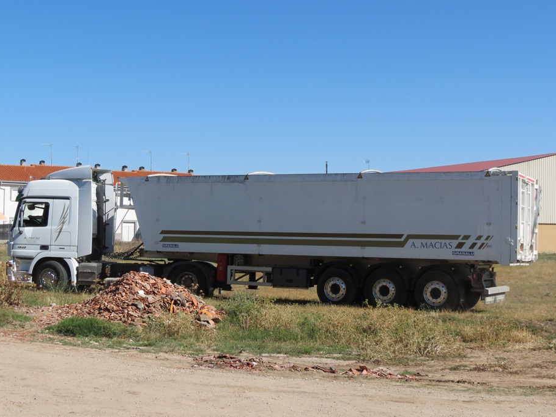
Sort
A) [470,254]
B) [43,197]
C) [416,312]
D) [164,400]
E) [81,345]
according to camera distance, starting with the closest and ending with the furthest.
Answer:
[164,400]
[81,345]
[416,312]
[470,254]
[43,197]

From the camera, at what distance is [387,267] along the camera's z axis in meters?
15.7

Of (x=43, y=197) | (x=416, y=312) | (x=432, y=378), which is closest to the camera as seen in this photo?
(x=432, y=378)

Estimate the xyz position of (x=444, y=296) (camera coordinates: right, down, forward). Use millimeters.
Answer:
(3990, 2106, 15140)

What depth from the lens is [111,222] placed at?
724 inches

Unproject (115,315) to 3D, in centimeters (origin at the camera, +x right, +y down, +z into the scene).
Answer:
(-309, 203, 1192)

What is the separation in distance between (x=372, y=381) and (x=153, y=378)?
2.76 m

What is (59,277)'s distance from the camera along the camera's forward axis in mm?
17487

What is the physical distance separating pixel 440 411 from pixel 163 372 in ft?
12.1

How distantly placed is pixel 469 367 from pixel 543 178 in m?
45.9

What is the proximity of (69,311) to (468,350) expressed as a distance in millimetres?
7715

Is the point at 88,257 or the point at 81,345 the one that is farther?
the point at 88,257

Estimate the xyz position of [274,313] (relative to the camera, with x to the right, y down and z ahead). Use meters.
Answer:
(-0.06, 2.00, 11.89)

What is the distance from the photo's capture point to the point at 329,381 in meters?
7.99

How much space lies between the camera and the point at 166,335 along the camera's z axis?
1095 centimetres

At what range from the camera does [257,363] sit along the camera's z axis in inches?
348

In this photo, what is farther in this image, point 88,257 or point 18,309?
point 88,257

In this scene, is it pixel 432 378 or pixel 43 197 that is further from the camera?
pixel 43 197

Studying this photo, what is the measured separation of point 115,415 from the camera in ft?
20.1

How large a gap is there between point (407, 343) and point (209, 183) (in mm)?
8465

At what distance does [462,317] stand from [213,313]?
545 cm

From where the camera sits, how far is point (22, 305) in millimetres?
13496

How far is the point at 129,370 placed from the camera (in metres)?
8.37
